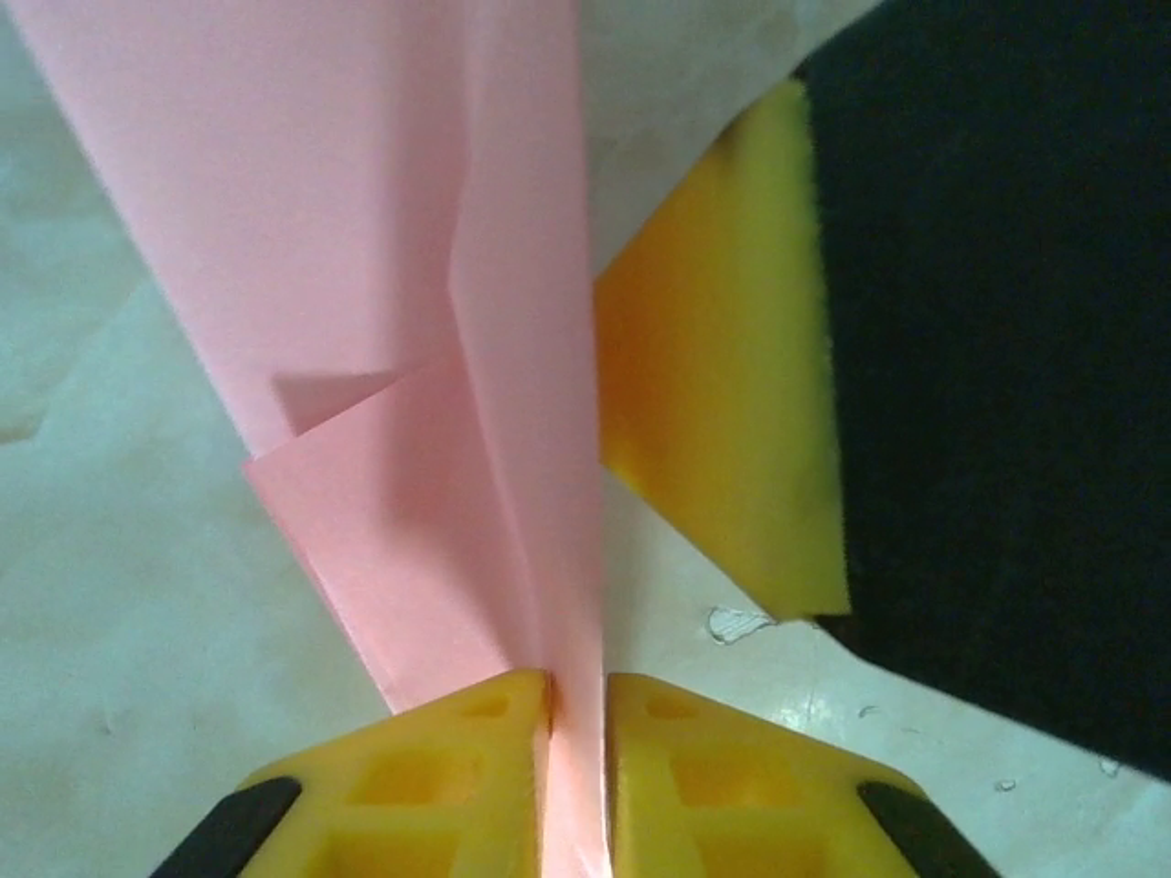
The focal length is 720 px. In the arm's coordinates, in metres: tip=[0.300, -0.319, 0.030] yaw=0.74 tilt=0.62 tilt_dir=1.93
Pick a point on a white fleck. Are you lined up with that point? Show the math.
White fleck: at (729, 626)
Spot straight below the gripper: (579, 707)
Error right in the picture ≈ 0.029 m
Error up in the picture ≈ 0.008 m
Picture right, in the arm's axes = (cos(yaw), sin(yaw)) = (cos(0.74), sin(0.74)) = (0.738, 0.674)
Picture up, in the arm's axes = (-sin(yaw), cos(yaw)) = (-0.674, 0.738)
Move = error right × picture right + error up × picture up = 0.029 × (0.738, 0.674) + 0.008 × (-0.674, 0.738) = (0.016, 0.025) m
Goal = tip + move = (0.300, -0.319) + (0.016, 0.025) = (0.316, -0.294) m
Distance to move = √(0.016² + 0.025²) = 0.030 m
Lined up (within 0.02 m)? 0.030 ≥ 0.02, so no
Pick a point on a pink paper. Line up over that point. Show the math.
Pink paper: at (348, 182)
Spot straight below the gripper: (579, 707)
Error right in the picture ≈ -0.032 m
Error up in the picture ≈ 0.073 m
Picture right, in the arm's axes = (cos(yaw), sin(yaw)) = (cos(0.74), sin(0.74)) = (0.738, 0.674)
Picture up, in the arm's axes = (-sin(yaw), cos(yaw)) = (-0.674, 0.738)
Move = error right × picture right + error up × picture up = -0.032 × (0.738, 0.674) + 0.073 × (-0.674, 0.738) = (-0.073, 0.032) m
Goal = tip + move = (0.300, -0.319) + (-0.073, 0.032) = (0.227, -0.287) m
Distance to move = √((-0.073)² + 0.032²) = 0.080 m
Already lined up (within 0.02 m)? 0.080 ≥ 0.02, so no
